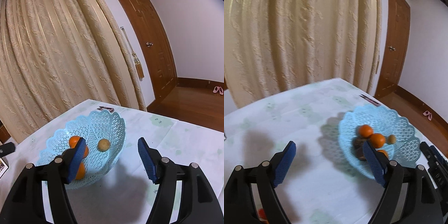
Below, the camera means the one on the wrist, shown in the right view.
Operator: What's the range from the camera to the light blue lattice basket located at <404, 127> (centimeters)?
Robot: 25.3 cm
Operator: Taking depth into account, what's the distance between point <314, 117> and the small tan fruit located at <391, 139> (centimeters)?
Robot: 23.4 cm
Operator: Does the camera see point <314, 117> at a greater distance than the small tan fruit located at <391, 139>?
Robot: yep
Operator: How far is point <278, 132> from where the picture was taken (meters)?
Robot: 0.260 m
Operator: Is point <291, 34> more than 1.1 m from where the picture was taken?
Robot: nope
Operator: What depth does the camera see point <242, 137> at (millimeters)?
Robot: 224 mm
